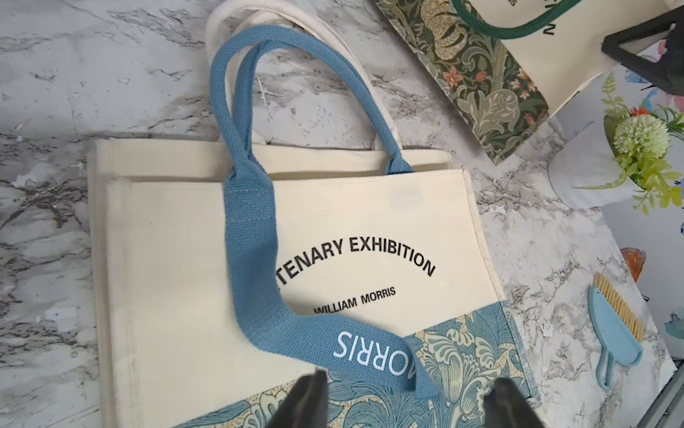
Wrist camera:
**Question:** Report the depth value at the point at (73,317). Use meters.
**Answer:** 0.274 m

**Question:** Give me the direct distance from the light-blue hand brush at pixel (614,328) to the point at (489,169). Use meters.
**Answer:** 0.287 m

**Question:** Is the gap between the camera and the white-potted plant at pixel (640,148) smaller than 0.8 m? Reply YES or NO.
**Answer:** YES

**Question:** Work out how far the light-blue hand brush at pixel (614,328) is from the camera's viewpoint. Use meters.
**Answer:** 0.525 m

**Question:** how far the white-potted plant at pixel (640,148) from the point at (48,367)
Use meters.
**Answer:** 0.616 m

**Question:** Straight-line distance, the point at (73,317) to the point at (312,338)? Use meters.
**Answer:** 0.150 m

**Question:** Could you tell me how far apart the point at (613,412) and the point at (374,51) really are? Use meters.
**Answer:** 0.541 m

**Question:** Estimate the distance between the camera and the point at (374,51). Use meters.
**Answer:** 0.495 m

